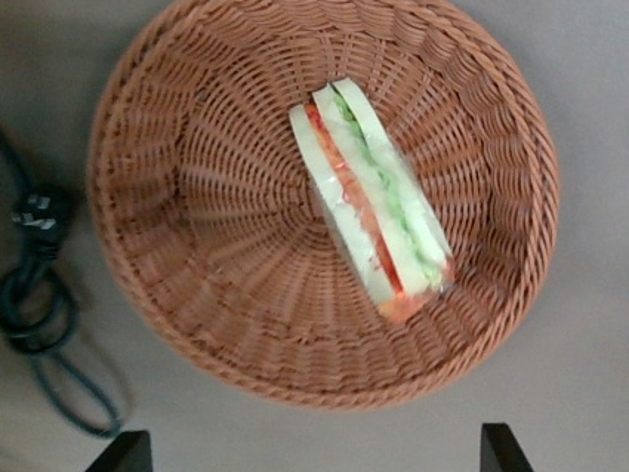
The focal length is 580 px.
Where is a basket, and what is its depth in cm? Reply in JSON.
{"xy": [188, 178], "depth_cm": 39.5}
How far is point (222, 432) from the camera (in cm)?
48.8
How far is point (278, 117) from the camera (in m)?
0.38
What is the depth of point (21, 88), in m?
0.39
